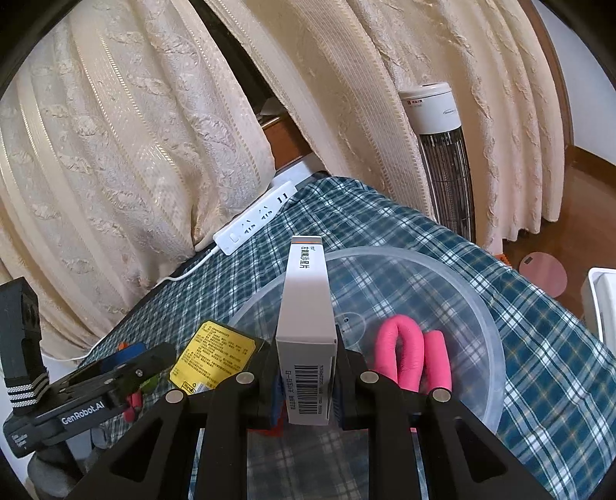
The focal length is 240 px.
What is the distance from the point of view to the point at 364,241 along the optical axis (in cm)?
26.5

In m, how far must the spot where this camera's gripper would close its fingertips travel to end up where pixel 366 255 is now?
0.099

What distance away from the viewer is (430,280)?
177 millimetres

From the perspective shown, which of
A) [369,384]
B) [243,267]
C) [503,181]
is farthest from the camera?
[503,181]

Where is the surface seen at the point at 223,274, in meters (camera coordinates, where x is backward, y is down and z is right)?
(-0.389, 0.007, -0.148)

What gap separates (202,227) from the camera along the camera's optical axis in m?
0.488

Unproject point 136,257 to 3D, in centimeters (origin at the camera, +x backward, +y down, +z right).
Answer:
(-47.1, -3.2, -42.7)

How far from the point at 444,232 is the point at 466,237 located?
460 millimetres

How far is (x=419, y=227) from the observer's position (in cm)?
23.3

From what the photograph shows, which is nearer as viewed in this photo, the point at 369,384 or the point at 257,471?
the point at 369,384

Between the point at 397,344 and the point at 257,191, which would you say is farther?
the point at 257,191

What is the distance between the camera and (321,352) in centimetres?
8.2

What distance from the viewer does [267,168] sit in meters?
0.402

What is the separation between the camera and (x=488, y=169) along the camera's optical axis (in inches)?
20.59

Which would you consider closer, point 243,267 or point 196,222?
point 243,267

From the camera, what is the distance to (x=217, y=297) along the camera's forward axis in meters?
0.344

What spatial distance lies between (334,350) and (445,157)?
526 millimetres

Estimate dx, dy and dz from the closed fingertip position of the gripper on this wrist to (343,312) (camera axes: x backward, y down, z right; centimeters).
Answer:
(-7.9, 0.1, 3.0)

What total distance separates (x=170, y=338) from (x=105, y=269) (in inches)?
14.73

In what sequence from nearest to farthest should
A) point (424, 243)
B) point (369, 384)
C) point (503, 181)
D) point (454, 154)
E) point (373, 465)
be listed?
point (373, 465) → point (369, 384) → point (424, 243) → point (454, 154) → point (503, 181)

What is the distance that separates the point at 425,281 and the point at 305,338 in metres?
0.140

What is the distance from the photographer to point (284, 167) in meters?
0.505

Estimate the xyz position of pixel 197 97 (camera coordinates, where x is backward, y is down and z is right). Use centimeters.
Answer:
(-27.1, -27.7, -17.8)

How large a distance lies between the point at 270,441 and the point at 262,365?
0.367 ft

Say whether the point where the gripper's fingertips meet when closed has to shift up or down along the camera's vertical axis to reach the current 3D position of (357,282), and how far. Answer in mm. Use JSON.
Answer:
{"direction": "up", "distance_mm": 25}

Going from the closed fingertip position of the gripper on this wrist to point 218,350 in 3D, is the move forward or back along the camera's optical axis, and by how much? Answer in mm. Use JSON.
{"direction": "forward", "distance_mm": 27}

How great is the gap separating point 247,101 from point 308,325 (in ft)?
1.376
